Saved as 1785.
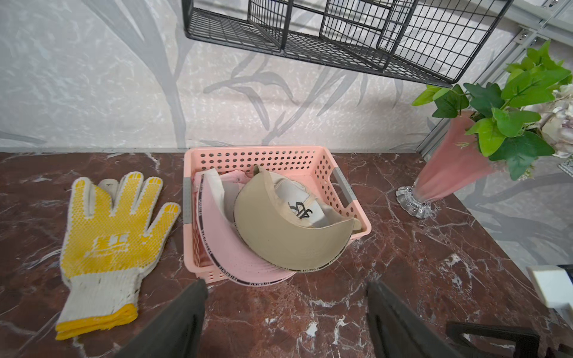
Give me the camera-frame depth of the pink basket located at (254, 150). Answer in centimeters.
40.7
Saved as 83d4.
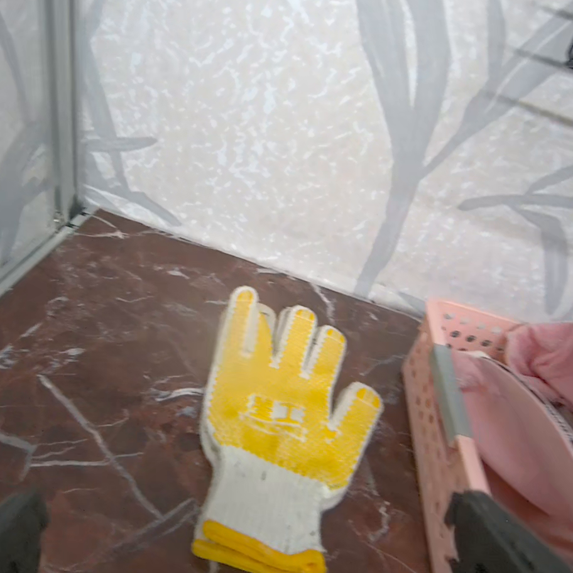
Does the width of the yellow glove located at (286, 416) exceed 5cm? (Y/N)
Y
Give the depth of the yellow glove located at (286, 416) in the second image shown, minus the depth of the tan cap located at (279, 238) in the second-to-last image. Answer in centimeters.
5.5
